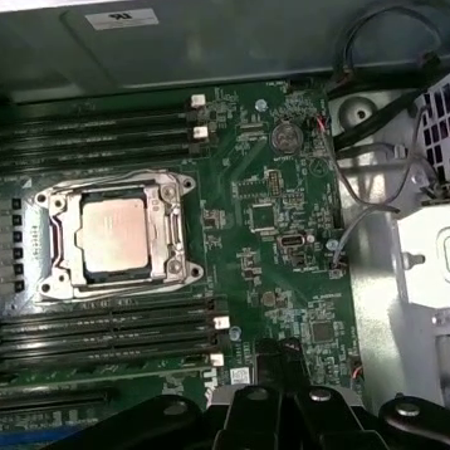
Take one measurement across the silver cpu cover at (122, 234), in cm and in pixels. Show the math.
Actual size ≈ 8.3 cm
Endpoints: (50, 240), (183, 229)
Apparent size = sqrt((183 - 50)^2 + (240 - 229)^2) = 133 px
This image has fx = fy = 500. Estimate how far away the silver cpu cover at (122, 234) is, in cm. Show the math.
Depth = focal length * actual size / apparent size = 500 * 8.3 / 133 = 31.2 cm
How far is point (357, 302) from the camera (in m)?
0.323
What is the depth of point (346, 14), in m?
0.235
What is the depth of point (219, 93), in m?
0.330
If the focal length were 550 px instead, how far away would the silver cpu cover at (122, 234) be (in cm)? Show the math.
Depth = focal length * actual size / apparent size = 550 * 8.3 / 133 = 34.3 cm
